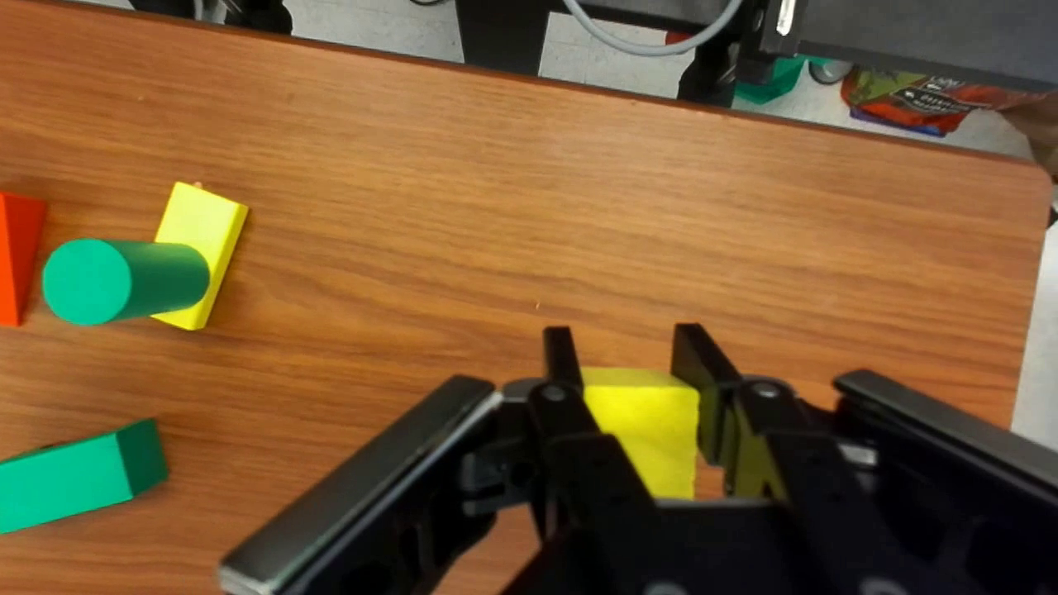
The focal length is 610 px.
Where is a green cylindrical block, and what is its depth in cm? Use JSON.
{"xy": [111, 279], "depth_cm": 20.6}
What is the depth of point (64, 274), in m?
0.20
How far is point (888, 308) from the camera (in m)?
0.32
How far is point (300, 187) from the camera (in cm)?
30.1
